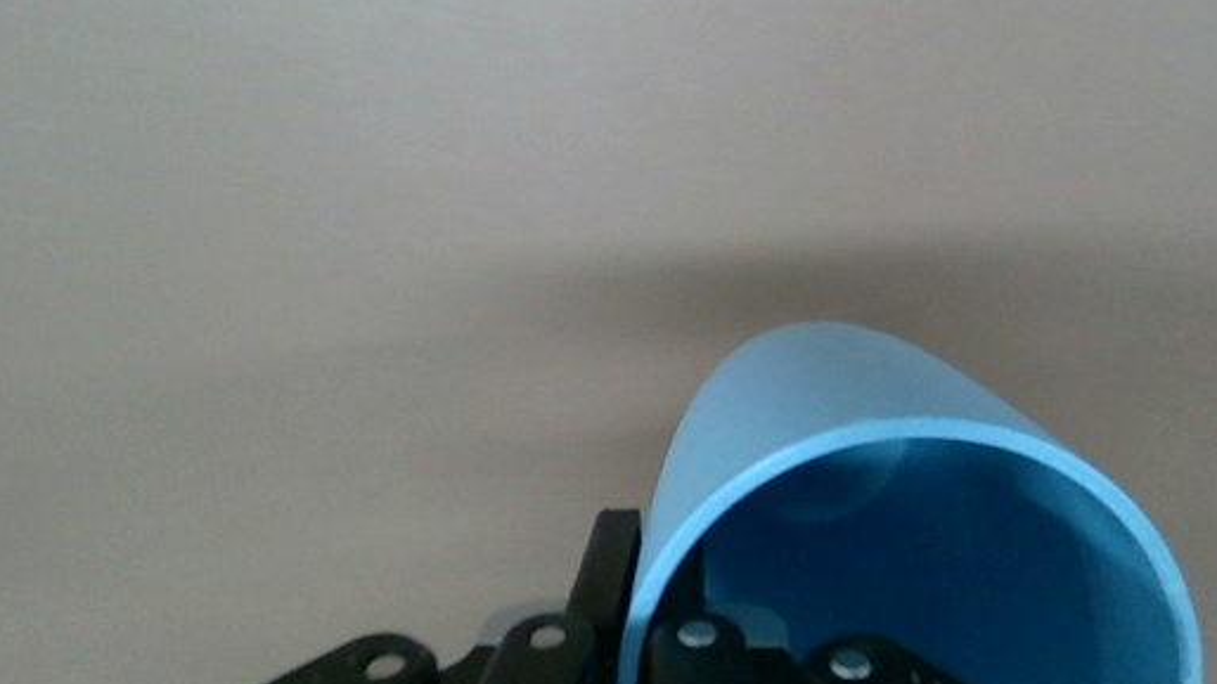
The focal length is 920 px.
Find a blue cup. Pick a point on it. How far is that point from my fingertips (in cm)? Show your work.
Where the fingertips would meet: at (645, 565), depth ≈ 16.4 cm
Blue cup: at (855, 491), depth ≈ 25.4 cm
Ahead = object depth - fingertip depth = 25.4 - 16.4 = 9.0 cm
Right of the fingertips ≈ 5.3 cm
Down from the fingertips ≈ 1.3 cm
Total distance = sqrt(ahead^2 + right^2 + down^2) = sqrt(9.0^2 + 5.3^2 + 1.3^2) = 10.5 cm
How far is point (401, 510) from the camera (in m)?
0.347
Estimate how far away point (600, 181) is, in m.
0.330
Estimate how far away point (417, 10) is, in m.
0.317
